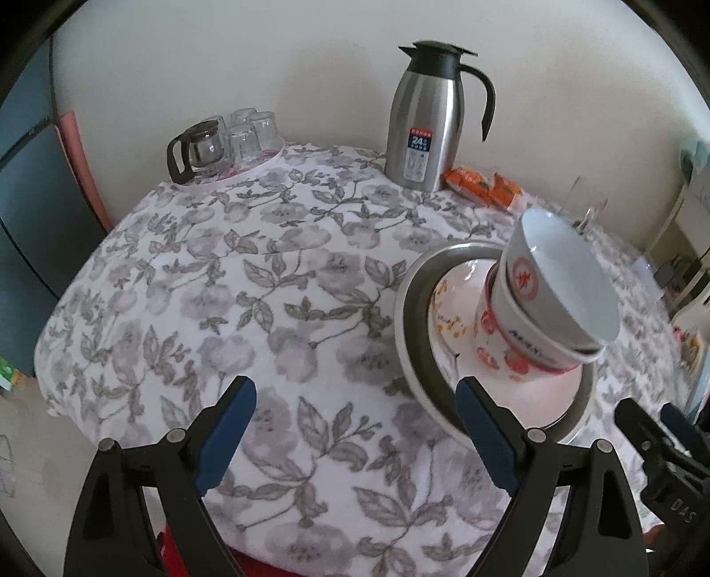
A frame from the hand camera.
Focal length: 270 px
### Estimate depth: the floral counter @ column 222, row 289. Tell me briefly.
About 308mm from the camera.

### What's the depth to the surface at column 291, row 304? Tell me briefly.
Depth: 299mm.

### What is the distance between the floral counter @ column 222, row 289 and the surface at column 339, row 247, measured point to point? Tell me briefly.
~159mm

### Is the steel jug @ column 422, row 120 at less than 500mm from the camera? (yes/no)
yes

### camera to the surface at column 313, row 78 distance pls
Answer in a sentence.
It's about 442mm away.

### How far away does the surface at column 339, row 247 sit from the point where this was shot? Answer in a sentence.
That's 351mm.

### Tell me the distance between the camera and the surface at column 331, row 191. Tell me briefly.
Roughly 431mm.

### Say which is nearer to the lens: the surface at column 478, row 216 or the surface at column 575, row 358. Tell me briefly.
The surface at column 575, row 358.

